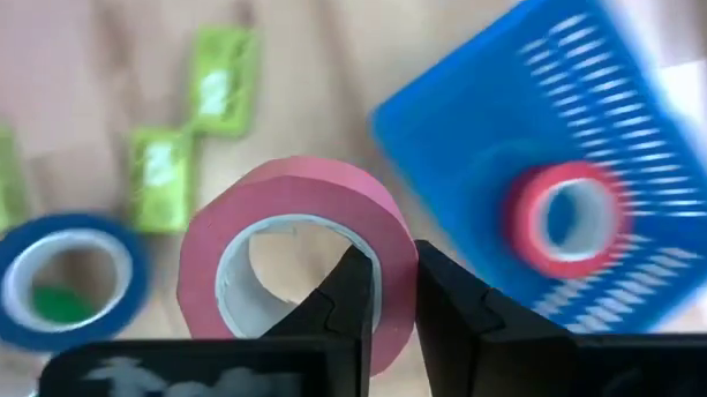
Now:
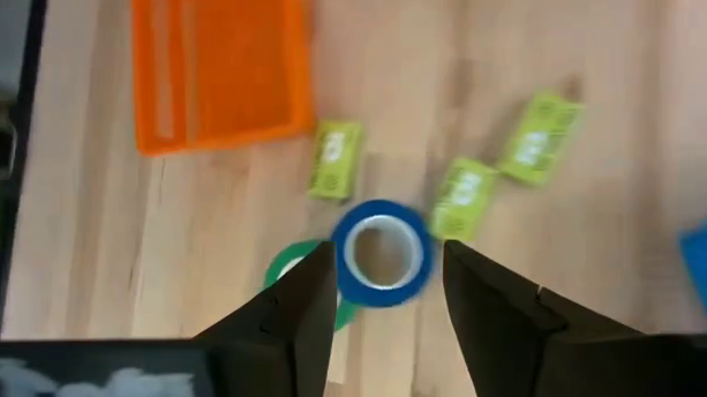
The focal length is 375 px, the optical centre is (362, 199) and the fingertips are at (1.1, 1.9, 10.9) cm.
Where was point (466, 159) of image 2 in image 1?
[147, 129]
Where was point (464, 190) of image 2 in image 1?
[156, 167]
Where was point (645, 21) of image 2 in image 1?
out of view
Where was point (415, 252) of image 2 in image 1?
[120, 261]
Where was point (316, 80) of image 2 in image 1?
out of view
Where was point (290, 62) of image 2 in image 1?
out of view
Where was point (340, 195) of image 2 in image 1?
[2, 224]
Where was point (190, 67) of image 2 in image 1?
out of view
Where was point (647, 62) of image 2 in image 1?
out of view
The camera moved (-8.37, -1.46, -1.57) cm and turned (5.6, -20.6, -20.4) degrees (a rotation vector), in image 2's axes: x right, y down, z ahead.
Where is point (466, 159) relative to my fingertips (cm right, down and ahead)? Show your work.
Match in image 1: (147, 129)
Lens distortion: small
Without the rotation = (147, 129) rotated by (-5.6, 20.6, 20.4) degrees = (327, 132)
Disparity in x = 327 − 466 = -139 px
Pixels from centre = 327 − 362 = -35 px
Depth = (focal length × move right − pixels from centre × move ahead) ÷ disparity = (375 × (-8.37) − (-35) × (-1.57)) ÷ (-139) = (-3138.75 − 54.95) ÷ (-139) = -3193.7 ÷ (-139) = 23.0 cm
Right of the camera = (x − centre x) × depth ÷ focal length = (466 − 362) × 23.0 ÷ 375 = 6.4 cm
Down from the camera = (y − centre y) × depth ÷ focal length = (159 − 199) × 23.0 ÷ 375 = -2.5 cm
Offset = (right, down, depth) − fingertips = (6.4, -2.5, 23.0) − (1.1, 1.9, 10.9) = (5.3, -4.4, 12.1) cm
Is that point where the fingertips would close? no
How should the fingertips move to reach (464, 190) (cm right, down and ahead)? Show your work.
Match in image 1: (156, 167)
Lens distortion: small
Without the rotation = (156, 167) rotated by (-5.6, 20.6, 20.4) degrees = (321, 166)
Disparity in x = 321 − 464 = -143 px
Pixels from centre = 321 − 362 = -41 px
Depth = (focal length × move right − pixels from centre × move ahead) ÷ disparity = (375 × (-8.37) − (-41) × (-1.57)) ÷ (-143) = (-3138.75 − 64.37) ÷ (-143) = -3203.12 ÷ (-143) = 22.4 cm
Right of the camera = (x − centre x) × depth ÷ focal length = (464 − 362) × 22.4 ÷ 375 = 6.1 cm
Down from the camera = (y − centre y) × depth ÷ focal length = (190 − 199) × 22.4 ÷ 375 = -0.5 cm
Offset = (right, down, depth) − fingertips = (6.1, -0.5, 22.4) − (1.1, 1.9, 10.9) = (5.0, -2.4, 11.5) cm
Is that point where the fingertips would close? no
